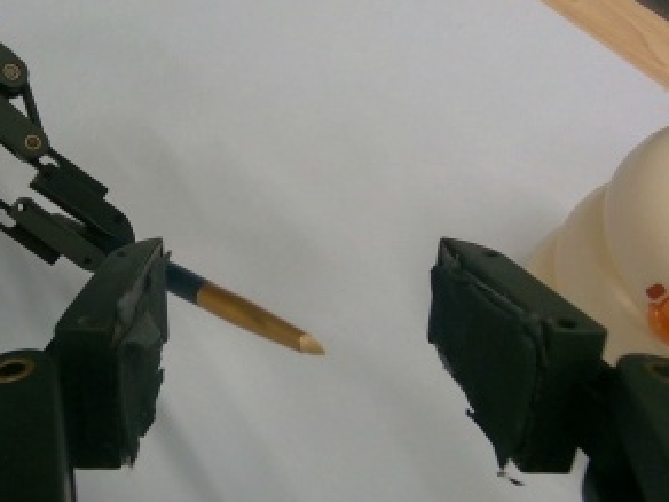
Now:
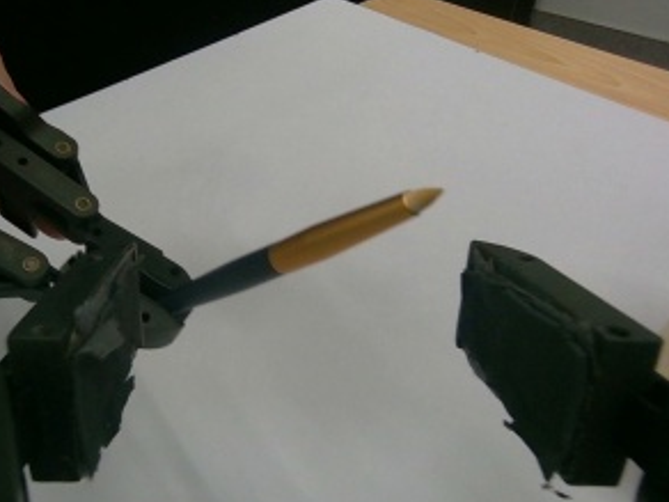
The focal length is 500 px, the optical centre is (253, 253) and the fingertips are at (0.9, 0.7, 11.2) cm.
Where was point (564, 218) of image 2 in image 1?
[490, 131]
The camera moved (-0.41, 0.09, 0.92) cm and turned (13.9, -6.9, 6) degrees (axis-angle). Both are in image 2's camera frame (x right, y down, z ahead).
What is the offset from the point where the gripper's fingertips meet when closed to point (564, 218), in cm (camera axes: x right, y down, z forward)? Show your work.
In image 1: (490, 131)
Lens distortion: small, but there's too little parallax to triangulate reliably
Depth ≈ 28.0 cm
Right of the camera ≈ 17.6 cm
Down from the camera ≈ -2.0 cm
Offset = (right, down, depth) − fingertips = (17.6, -2.0, 28.0) − (0.9, 0.7, 11.2) = (16.7, -2.7, 16.8) cm
If I closed now, would that point be between the fingertips? no
